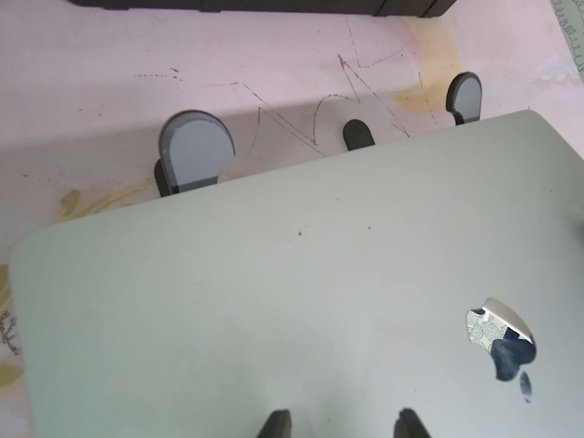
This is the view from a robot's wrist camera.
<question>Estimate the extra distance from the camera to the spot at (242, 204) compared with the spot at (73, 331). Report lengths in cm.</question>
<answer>The depth of the spot at (242, 204) exceeds that of the spot at (73, 331) by 3.1 centimetres.</answer>
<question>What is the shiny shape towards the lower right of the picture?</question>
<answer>It is a reflective apple-shaped logo.</answer>
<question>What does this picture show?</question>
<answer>A closed silver laptop with a shiny apple logo rests on grey and black supports above a pinkish surface with dark scribbles, with a dark object at the top edge and two gripper tips at the bottom.</answer>
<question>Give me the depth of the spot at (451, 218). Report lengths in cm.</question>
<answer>In this image, the depth of the spot at (451, 218) is roughly 15.7 centimetres.</answer>
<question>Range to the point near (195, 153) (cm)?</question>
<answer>Looking through the camera, the point near (195, 153) is about 14.8 centimetres away.</answer>
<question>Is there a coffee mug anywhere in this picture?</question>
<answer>No, there isn't.</answer>
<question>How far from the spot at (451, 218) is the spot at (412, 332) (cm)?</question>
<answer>The spot at (451, 218) lies at a distance from the spot at (412, 332) of about 6.3 centimetres.</answer>
